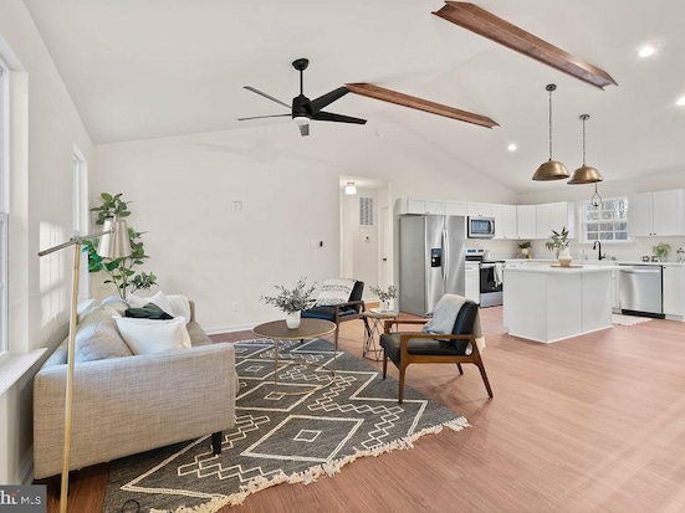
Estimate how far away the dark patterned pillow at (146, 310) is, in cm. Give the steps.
Edges: (124, 313), (173, 317)
Real size: about 38.6 cm
Apparent size = sqrt((173 - 124)^2 + (317 - 313)^2) = 49 px
Focal length: about 370 px
Distance = focal length * real size / apparent size = 370 * 38.6 / 49 = 291.5 cm
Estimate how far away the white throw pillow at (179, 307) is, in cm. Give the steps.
Edges: (177, 294), (188, 323)
Real size: about 32.1 cm
Apparent size = sqrt((188 - 177)^2 + (323 - 294)^2) = 31 px
Distance = focal length * real size / apparent size = 370 * 32.1 / 31 = 383.1 cm
